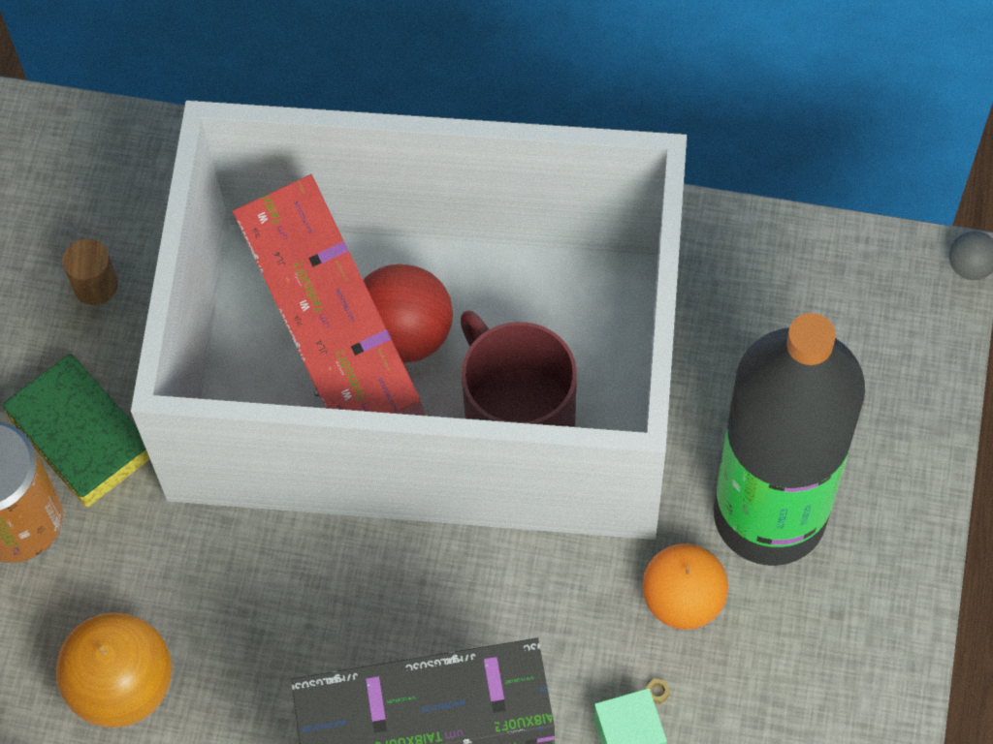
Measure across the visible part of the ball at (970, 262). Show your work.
Actual span ≈ 3.8 cm
Endpoints: (970, 232), (970, 279)
Apparent span = 279 - 232 = 47 px
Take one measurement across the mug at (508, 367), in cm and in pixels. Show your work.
Actual span ≈ 8.7 cm
Endpoints: (463, 364), (576, 373)
Apparent span = √((576 - 463)² + (373 - 364)²) = 113 px
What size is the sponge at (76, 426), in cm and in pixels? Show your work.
Actual span ≈ 10.9 cm
Endpoints: (35, 379), (122, 479)
Apparent span = √((122 - 35)² + (479 - 379)²) = 133 px
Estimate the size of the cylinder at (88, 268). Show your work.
Actual span ≈ 5.6 cm
Endpoints: (78, 240), (102, 304)
Apparent span = √((102 - 78)² + (304 - 240)²) = 68 px
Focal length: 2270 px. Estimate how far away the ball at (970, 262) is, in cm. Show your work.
Depth = focal length × actual span / apparent span = 2270 × 3.8 / 47 = 183.5 cm
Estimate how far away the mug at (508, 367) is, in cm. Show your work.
Depth = focal length × actual span / apparent span = 2270 × 8.7 / 113 = 174.8 cm
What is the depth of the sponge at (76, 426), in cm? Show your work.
Depth = focal length × actual span / apparent span = 2270 × 10.9 / 133 = 186.0 cm
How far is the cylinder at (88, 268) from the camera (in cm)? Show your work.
Depth = focal length × actual span / apparent span = 2270 × 5.6 / 68 = 186.9 cm
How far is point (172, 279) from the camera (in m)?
1.657
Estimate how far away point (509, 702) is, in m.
1.470
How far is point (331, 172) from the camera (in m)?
1.775
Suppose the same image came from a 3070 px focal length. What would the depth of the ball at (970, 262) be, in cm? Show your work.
Depth = focal length × actual span / apparent span = 3070 × 3.8 / 47 = 248.2 cm
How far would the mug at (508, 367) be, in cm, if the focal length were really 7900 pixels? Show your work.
Depth = focal length × actual span / apparent span = 7900 × 8.7 / 113 = 608.2 cm
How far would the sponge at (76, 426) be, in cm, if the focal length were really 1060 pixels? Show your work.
Depth = focal length × actual span / apparent span = 1060 × 10.9 / 133 = 86.9 cm
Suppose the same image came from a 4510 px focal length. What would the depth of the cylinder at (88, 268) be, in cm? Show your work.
Depth = focal length × actual span / apparent span = 4510 × 5.6 / 68 = 371.4 cm
